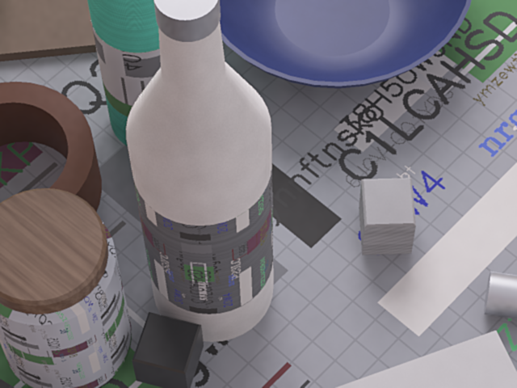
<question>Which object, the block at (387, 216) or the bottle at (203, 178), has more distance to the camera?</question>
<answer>the block</answer>
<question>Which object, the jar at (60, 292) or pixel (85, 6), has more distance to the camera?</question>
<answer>pixel (85, 6)</answer>
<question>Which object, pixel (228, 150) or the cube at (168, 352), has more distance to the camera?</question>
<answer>the cube at (168, 352)</answer>
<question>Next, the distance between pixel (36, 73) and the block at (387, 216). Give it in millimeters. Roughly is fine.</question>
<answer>about 272mm</answer>
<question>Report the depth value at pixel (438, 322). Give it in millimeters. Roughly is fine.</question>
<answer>about 920mm</answer>
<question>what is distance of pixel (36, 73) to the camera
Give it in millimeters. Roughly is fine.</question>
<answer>about 1018mm</answer>
